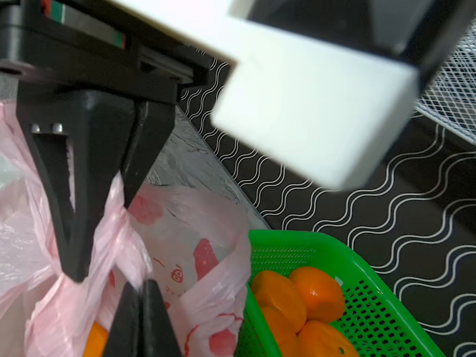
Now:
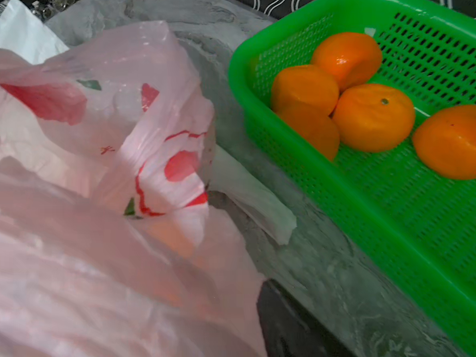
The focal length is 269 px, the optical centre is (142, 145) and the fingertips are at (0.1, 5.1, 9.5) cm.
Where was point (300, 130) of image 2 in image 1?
[271, 333]
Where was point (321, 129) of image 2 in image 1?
[288, 343]
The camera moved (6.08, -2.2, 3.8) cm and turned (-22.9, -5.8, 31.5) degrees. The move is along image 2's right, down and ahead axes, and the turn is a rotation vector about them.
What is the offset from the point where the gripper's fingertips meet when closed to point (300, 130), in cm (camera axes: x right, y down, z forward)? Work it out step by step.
Match in image 1: (271, 333)
Lens distortion: small, but non-square pixels can throw off triangulation
Depth ≈ 27.8 cm
Right of the camera ≈ 16.4 cm
Down from the camera ≈ -1.4 cm
Offset = (right, down, depth) - fingertips = (16.4, -1.4, 27.8) - (0.1, 5.1, 9.5) = (16.3, -6.5, 18.3) cm
Between the fingers? no
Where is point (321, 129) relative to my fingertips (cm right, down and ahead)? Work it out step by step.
Match in image 1: (288, 343)
Lens distortion: small, but non-square pixels can throw off triangulation
Depth ≈ 27.7 cm
Right of the camera ≈ 18.5 cm
Down from the camera ≈ -1.5 cm
Offset = (right, down, depth) - fingertips = (18.5, -1.5, 27.7) - (0.1, 5.1, 9.5) = (18.4, -6.6, 18.2) cm
Between the fingers? no
